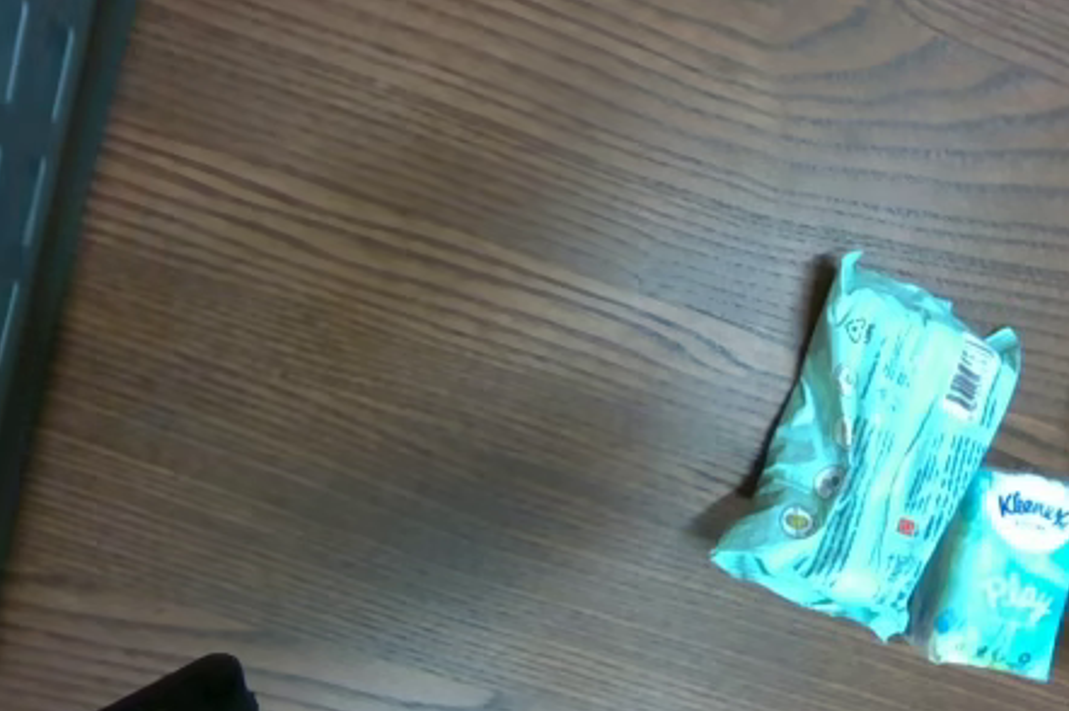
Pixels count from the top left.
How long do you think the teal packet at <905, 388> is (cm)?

Around 12.0 cm

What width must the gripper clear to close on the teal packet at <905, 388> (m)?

Around 0.069 m

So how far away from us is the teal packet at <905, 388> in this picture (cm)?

Around 27.3 cm

